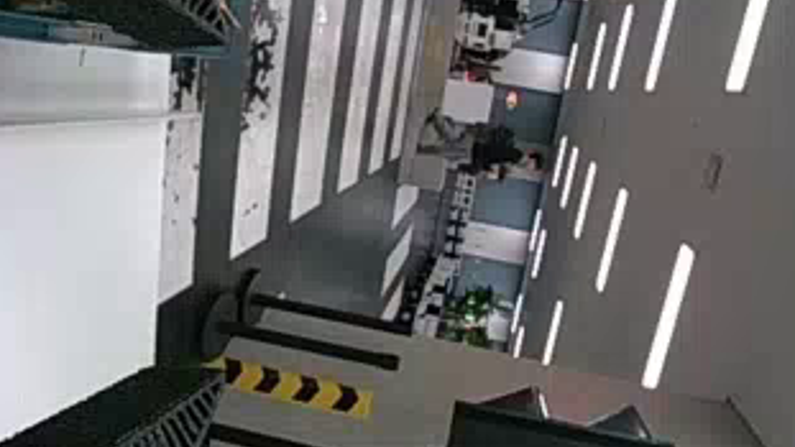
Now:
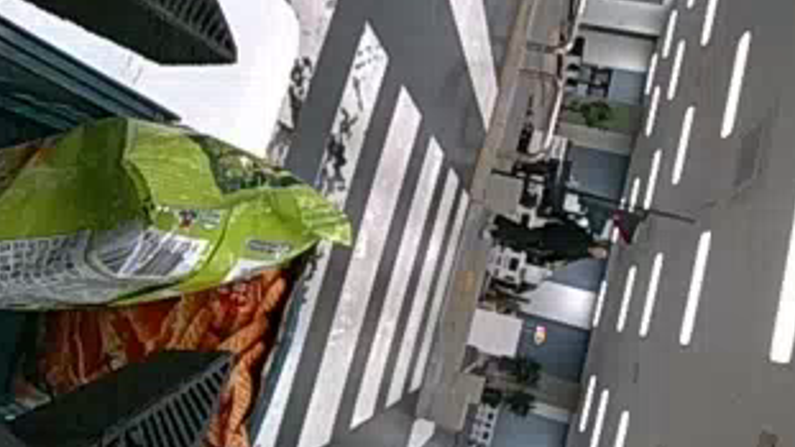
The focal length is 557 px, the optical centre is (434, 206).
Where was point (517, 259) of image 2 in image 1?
[485, 24]
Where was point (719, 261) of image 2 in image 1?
[687, 4]
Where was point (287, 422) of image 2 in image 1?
[277, 186]
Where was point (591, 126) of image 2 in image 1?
out of view
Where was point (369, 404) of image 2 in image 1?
[353, 171]
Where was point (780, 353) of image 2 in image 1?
[735, 83]
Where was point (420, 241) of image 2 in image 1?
[382, 6]
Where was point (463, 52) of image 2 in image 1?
out of view
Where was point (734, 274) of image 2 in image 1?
[701, 14]
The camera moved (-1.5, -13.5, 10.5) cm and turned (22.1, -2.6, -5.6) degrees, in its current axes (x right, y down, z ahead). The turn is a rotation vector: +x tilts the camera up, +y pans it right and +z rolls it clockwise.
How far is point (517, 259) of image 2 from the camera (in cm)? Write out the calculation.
In image 1: (485, 24)
Lens distortion: small
Without the rotation = (485, 24) rotated by (-22.1, 2.6, 5.6) degrees = (514, 251)
Parallax in y = 251 - 259 = -8 px, too small to triangulate
Depth ~ 911.6 cm
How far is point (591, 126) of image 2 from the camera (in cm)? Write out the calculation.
In image 1: out of view, so can't triangulate
Depth ~ 1450.3 cm
